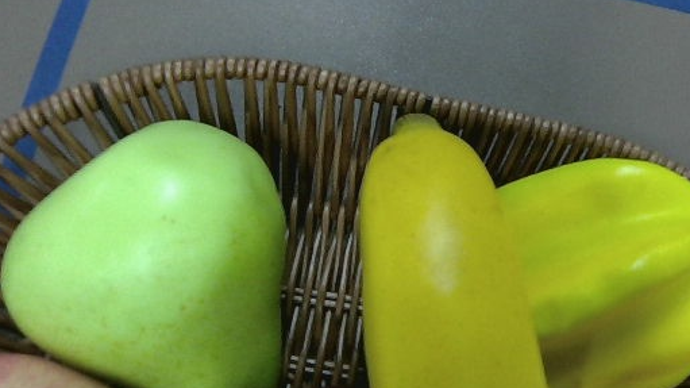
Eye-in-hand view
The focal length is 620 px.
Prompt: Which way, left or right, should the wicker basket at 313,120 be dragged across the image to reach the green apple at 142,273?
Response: left

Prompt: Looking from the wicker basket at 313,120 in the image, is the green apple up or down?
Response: down

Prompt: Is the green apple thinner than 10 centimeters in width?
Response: yes

